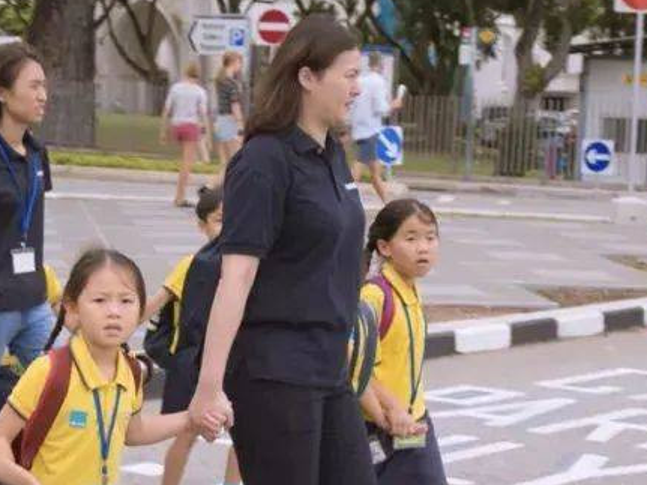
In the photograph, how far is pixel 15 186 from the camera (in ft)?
19.4

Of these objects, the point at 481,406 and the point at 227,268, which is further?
the point at 481,406

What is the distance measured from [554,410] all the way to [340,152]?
5.14m

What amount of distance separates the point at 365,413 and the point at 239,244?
110cm

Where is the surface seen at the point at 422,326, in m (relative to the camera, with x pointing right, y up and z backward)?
(0.29, -0.24, -5.22)

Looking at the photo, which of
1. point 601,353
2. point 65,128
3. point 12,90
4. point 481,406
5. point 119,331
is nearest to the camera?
point 119,331

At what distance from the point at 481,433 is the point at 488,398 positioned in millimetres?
1012

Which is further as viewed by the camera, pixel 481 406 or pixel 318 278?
pixel 481 406

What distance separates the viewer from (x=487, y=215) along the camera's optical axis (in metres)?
21.8

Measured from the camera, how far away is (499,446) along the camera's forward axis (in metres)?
8.21

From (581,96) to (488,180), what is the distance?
223 centimetres

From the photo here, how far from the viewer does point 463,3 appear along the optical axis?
140ft

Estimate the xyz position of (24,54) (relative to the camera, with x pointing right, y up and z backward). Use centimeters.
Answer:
(-96, 60, -578)

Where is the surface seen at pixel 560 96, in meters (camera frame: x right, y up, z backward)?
(7.15, 4.39, -54.82)

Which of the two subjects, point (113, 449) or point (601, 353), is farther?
point (601, 353)

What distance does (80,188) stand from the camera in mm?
24381

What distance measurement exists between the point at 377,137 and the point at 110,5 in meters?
34.0

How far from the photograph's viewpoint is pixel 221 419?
157 inches

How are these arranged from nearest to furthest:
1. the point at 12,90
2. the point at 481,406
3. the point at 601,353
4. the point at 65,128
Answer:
1. the point at 12,90
2. the point at 481,406
3. the point at 601,353
4. the point at 65,128

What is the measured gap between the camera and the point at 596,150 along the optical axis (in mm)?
29990

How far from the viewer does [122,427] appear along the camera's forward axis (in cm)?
411

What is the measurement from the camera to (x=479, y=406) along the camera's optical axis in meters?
9.30

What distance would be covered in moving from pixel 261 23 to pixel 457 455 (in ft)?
63.8
